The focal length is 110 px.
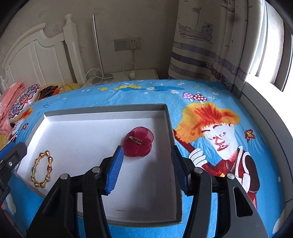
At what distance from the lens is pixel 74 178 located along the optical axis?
0.222ft

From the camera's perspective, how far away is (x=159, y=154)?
154 mm

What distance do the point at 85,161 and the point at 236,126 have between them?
0.969 ft

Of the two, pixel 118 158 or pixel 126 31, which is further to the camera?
pixel 126 31

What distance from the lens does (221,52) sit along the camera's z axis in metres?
0.291

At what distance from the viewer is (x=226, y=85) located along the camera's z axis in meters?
0.303

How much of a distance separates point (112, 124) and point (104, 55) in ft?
2.327

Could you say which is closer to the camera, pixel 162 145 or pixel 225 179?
pixel 225 179

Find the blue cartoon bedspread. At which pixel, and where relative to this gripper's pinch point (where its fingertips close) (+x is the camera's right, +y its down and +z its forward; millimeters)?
(201,88), offset (157, -132, 162)

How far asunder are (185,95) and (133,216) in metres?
0.262

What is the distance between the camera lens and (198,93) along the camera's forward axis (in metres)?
0.270

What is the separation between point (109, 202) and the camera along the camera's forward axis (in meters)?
0.108

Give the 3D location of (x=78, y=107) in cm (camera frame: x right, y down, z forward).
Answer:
(-17.3, -3.5, 24.3)

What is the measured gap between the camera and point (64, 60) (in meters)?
0.589

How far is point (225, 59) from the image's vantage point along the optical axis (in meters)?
0.271

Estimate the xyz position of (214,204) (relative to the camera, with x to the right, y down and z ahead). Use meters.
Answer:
(0.089, 0.109, 0.098)

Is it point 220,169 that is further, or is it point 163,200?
point 220,169

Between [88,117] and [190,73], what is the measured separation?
0.456 meters

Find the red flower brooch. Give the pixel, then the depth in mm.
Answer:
(139, 144), 143 mm
